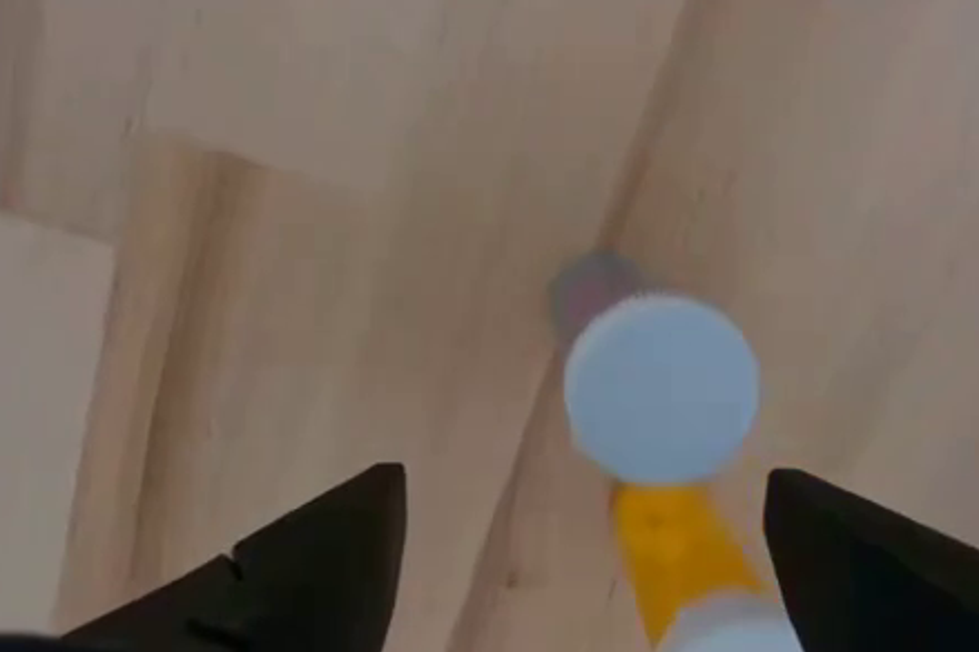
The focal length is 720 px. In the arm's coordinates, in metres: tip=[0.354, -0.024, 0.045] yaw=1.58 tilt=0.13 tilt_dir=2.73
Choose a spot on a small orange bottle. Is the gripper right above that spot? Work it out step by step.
Small orange bottle: at (674, 559)
Where the gripper would land: (567, 414)
Error right in the picture ≈ 0.017 m
Error up in the picture ≈ -0.018 m
Picture right, in the arm's axes = (cos(yaw), sin(yaw)) = (cos(1.58), sin(1.58)) = (-0.009, 1.000)
Picture up, in the arm's axes = (-sin(yaw), cos(yaw)) = (-1.000, -0.009)
Move = error right × picture right + error up × picture up = 0.017 × (-0.009, 1.000) + (-0.018) × (-1.000, -0.009) = (0.018, 0.017) m
Target = tip + move = (0.354, -0.024) + (0.018, 0.017) = (0.372, -0.007) m
Length of the move = √(0.018² + 0.017²) = 0.025 m
Lined up (within 0.02 m)? 0.025 ≥ 0.02, so no
